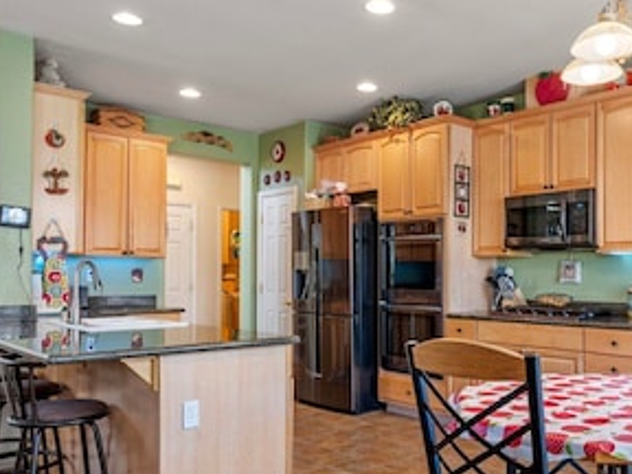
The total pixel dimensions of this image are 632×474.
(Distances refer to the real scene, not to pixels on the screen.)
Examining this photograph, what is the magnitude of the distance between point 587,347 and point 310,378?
265 cm

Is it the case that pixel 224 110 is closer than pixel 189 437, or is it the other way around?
pixel 189 437

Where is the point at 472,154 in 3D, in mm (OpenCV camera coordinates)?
(1286, -666, 4807)

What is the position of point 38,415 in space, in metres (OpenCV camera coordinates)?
(-1.12, 0.76, 2.82)

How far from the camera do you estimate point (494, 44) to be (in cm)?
389

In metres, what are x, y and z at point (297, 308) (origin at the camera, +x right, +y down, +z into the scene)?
(-0.12, 0.65, 5.63)

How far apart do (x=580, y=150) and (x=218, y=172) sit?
5.17 m

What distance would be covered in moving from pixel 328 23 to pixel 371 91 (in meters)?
1.39

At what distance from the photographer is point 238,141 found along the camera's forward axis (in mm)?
6769

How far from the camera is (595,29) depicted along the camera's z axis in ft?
6.72

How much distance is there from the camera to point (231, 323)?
8464mm

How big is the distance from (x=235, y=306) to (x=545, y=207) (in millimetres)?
5078

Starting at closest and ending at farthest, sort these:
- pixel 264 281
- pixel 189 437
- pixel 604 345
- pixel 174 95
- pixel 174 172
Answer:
pixel 189 437 < pixel 604 345 < pixel 174 95 < pixel 264 281 < pixel 174 172

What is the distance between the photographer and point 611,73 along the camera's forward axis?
2239 mm

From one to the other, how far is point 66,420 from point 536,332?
273 cm

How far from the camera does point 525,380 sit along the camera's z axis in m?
1.33

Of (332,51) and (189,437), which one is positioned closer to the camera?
(189,437)

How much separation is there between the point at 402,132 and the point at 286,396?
2.82m

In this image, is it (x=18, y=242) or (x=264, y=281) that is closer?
(x=18, y=242)

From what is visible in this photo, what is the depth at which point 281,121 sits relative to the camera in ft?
20.5

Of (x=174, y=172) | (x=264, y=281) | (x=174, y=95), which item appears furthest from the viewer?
(x=174, y=172)

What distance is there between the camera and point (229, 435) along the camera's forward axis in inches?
108

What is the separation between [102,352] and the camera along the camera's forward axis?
242 cm
